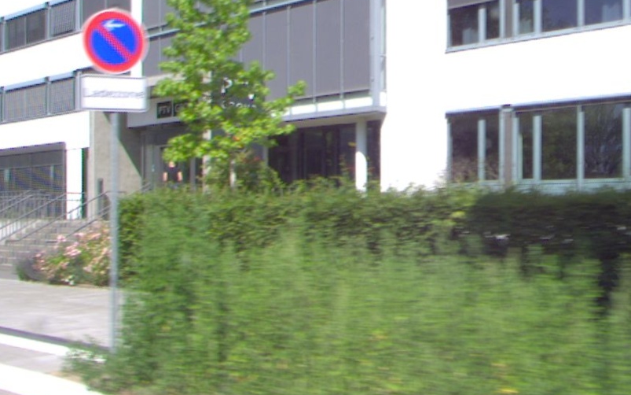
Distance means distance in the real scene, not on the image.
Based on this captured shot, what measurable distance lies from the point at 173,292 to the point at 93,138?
21.4 m

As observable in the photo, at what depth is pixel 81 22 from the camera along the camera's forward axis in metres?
8.16

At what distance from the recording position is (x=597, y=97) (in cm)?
1694

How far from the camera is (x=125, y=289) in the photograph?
718cm

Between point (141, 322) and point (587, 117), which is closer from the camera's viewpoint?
point (141, 322)

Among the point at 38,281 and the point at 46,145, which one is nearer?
the point at 38,281

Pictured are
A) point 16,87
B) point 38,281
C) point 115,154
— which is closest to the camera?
point 38,281

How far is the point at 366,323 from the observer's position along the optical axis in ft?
19.7

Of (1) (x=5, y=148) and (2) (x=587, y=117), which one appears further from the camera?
(1) (x=5, y=148)

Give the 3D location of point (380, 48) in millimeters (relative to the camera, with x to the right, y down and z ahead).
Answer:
(1879, -4015, 21621)

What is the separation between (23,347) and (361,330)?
205 inches

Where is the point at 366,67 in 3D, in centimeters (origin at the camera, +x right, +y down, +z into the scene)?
(148, -352, 2184)

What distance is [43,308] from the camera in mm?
13242

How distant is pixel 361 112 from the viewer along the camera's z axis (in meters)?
21.5

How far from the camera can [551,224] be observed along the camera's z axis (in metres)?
9.14

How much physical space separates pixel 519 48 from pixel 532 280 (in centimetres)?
1047

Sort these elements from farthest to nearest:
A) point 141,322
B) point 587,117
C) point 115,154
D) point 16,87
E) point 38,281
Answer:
point 16,87 > point 115,154 > point 587,117 > point 38,281 > point 141,322

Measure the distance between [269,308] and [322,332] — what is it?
1117 mm

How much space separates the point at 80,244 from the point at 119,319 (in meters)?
11.1

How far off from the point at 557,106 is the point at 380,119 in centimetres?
550

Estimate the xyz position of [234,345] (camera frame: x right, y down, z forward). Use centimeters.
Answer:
(-59, 108, 599)

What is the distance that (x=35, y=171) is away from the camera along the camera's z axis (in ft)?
116

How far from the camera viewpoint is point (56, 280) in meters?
17.4
